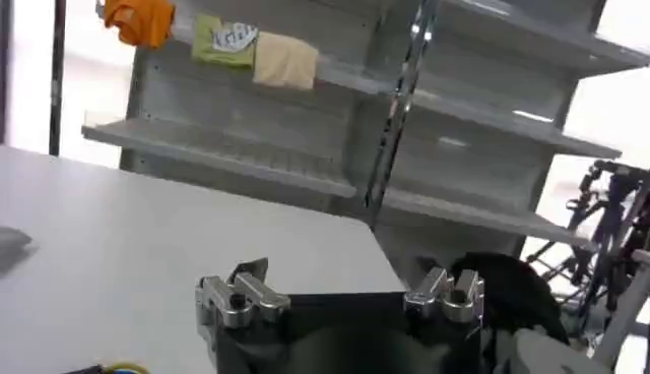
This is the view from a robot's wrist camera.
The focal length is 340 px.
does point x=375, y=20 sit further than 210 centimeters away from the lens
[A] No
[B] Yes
[A] No

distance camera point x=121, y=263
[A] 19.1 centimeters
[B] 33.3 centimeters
[B] 33.3 centimeters

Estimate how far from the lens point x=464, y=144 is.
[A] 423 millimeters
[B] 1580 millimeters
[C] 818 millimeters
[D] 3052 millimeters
[B] 1580 millimeters

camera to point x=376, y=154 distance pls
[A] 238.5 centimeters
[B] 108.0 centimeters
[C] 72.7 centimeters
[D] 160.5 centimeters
[B] 108.0 centimeters

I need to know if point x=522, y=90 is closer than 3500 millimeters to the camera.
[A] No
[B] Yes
[B] Yes

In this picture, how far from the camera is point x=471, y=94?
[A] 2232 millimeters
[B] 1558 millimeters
[B] 1558 millimeters

